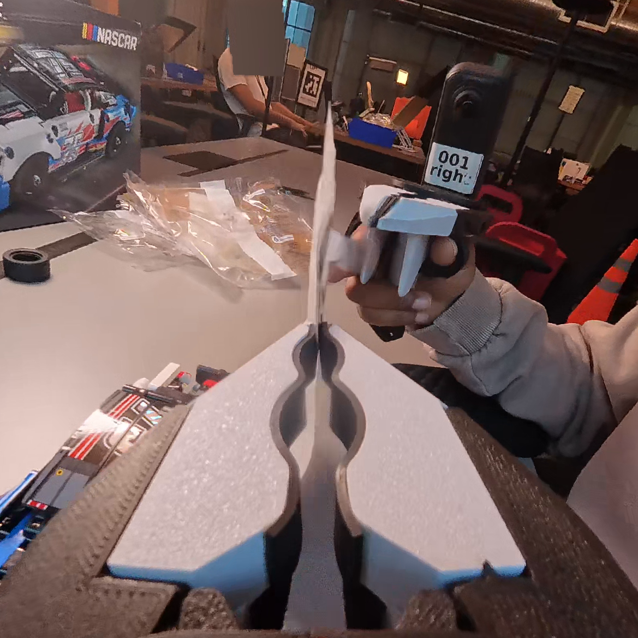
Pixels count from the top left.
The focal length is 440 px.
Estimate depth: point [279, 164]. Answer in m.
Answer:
About 1.385 m
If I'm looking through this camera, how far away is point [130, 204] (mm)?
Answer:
About 630 mm
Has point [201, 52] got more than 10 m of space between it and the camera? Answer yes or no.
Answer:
No
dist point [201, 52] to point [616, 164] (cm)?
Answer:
About 512.5 cm
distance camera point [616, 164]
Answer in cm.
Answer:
About 132.6 cm
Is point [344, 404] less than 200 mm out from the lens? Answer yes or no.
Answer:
Yes
